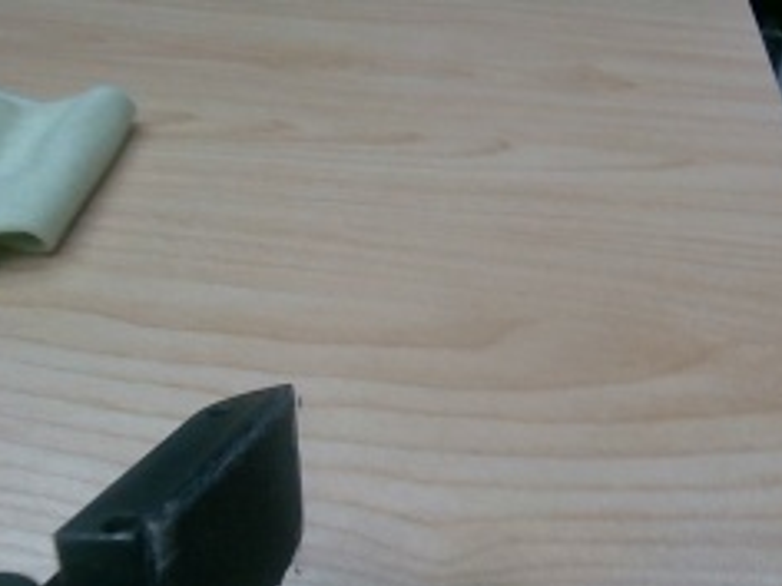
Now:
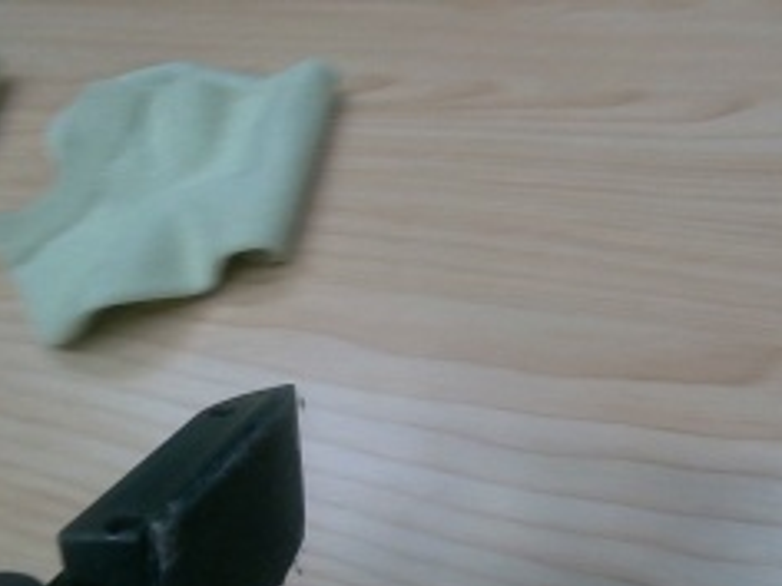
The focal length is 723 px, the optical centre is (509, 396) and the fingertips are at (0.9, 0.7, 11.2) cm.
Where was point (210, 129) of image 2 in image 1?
out of view
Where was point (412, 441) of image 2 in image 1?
[162, 398]
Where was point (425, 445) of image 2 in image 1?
[173, 400]
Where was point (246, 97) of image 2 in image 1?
[36, 115]
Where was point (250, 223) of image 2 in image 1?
[18, 209]
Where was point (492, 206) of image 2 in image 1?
[269, 214]
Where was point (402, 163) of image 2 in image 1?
[188, 179]
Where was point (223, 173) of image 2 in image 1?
out of view
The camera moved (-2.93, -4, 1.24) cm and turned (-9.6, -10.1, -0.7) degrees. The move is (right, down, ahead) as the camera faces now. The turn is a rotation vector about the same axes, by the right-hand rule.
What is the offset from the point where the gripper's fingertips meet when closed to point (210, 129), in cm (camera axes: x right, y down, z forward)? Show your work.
In image 1: out of view, so can't triangulate
Depth by eye ≈ 22.6 cm
Right of the camera = (x − centre x) × depth / focal length = (210 − 509) × 22.6 / 723 = -9.3 cm
Down from the camera = (y − centre y) × depth / focal length = (129 − 396) × 22.6 / 723 = -8.3 cm
Offset = (right, down, depth) − fingertips = (-9.3, -8.3, 22.6) − (0.9, 0.7, 11.2) = (-10.2, -9.0, 11.4) cm
Between the fingers? no
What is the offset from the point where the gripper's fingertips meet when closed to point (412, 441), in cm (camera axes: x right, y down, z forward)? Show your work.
In image 1: (162, 398)
Lens distortion: small
Corrected for the turn = (162, 398) rotated by (9.6, 10.1, 0.7) degrees = (305, 276)
Disparity in y = 276 − 441 = -165 px
Pixels from centre = 276 − 396 = -120 px
Depth = (focal length × move down − pixels from centre × move ahead) / disparity = (723 × (-4) − (-120) × 1.24) / (-165) = (-2892 − (-148.8)) / (-165) = -2743.2 / (-165) = 16.6 cm
Right of the camera = (x − centre x) × depth / focal length = (412 − 509) × 16.6 / 723 = -2.2 cm
Down from the camera = (y − centre y) × depth / focal length = (441 − 396) × 16.6 / 723 = 1.0 cm
Offset = (right, down, depth) − fingertips = (-2.2, 1.0, 16.6) − (0.9, 0.7, 11.2) = (-3.1, 0.3, 5.4) cm
Between the fingers? no
